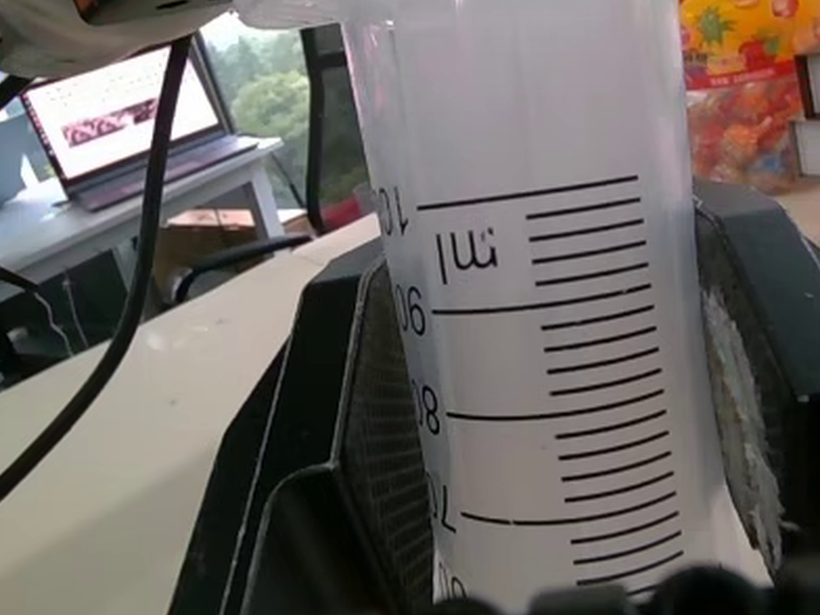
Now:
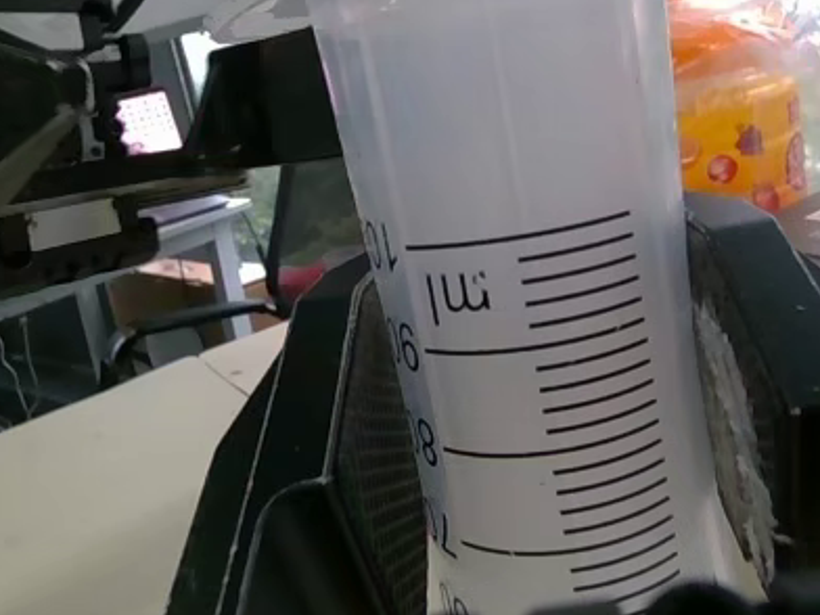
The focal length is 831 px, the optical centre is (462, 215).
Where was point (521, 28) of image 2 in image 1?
moved
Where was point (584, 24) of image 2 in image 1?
moved
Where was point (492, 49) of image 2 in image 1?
moved
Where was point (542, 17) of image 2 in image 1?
moved
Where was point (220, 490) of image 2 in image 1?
on the gripper
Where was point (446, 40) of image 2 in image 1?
moved
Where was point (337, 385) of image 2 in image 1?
on the gripper
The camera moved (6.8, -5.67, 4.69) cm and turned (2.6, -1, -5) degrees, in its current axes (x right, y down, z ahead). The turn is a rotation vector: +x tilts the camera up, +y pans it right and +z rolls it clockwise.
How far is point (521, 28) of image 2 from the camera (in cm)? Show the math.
Same point in image 1: it moved, so can't triangulate
Depth by eye ≈ 7.3 cm
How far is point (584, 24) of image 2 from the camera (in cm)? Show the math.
Same point in image 1: it moved, so can't triangulate
Depth by eye ≈ 7.5 cm
